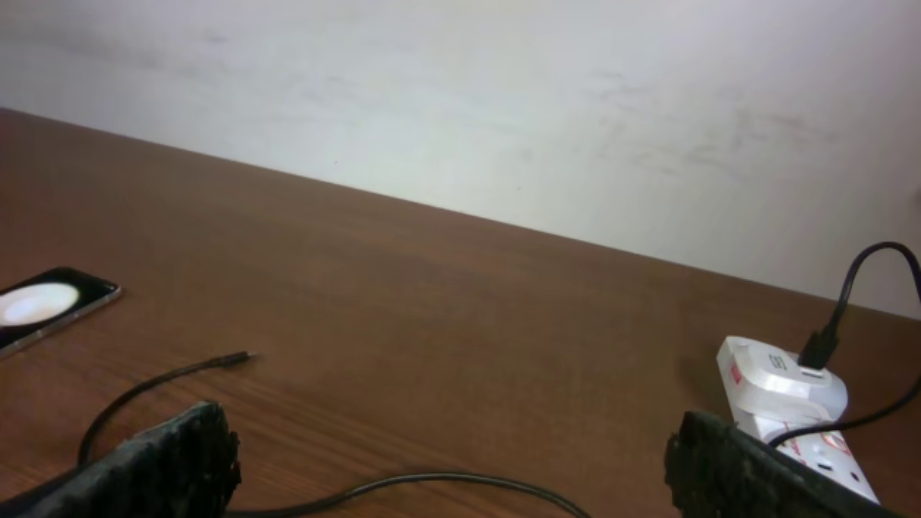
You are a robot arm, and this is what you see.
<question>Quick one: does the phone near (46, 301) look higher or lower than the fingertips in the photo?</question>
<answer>Higher</answer>
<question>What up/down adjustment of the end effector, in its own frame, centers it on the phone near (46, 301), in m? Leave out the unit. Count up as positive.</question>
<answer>-0.114</answer>
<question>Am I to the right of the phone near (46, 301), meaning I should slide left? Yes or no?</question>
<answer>Yes</answer>
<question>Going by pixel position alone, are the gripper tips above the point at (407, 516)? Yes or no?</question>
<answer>Yes</answer>
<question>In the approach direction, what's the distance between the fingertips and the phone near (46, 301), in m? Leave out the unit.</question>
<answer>0.247</answer>
